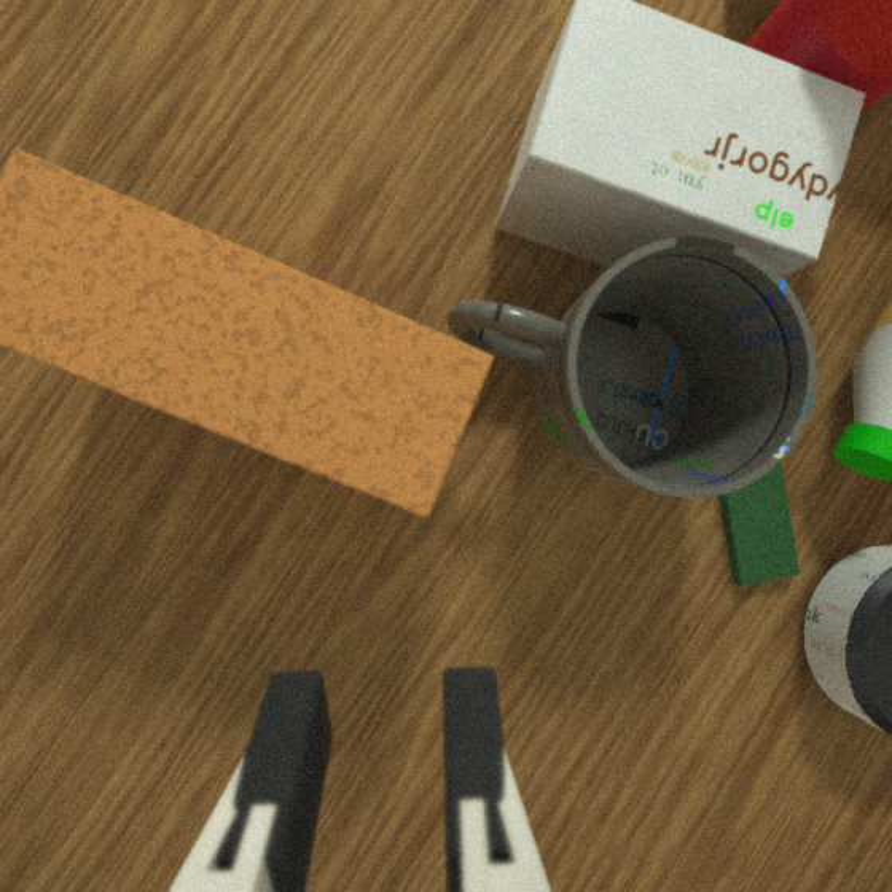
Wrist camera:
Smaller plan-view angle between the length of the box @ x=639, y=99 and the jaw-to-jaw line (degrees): 18
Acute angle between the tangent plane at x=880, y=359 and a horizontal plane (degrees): 82
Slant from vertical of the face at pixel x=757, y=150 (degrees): 90
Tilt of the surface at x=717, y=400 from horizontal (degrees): 83
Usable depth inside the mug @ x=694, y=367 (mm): 69
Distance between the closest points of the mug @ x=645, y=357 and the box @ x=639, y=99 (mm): 12
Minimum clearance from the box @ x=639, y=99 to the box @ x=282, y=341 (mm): 76
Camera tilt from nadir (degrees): 5
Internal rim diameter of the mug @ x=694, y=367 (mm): 83
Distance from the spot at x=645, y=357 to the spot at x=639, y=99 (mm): 105
